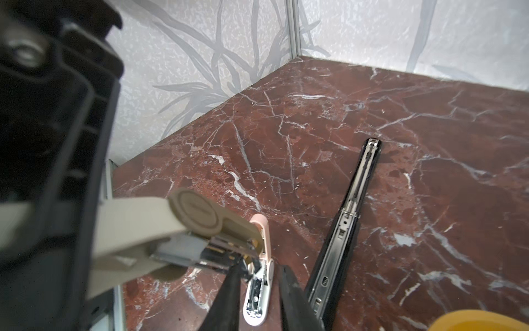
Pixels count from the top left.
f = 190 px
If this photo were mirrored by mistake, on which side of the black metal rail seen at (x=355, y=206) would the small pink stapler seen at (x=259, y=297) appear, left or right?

right

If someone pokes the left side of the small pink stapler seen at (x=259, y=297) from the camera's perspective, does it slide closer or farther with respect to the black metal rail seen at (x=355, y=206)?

closer

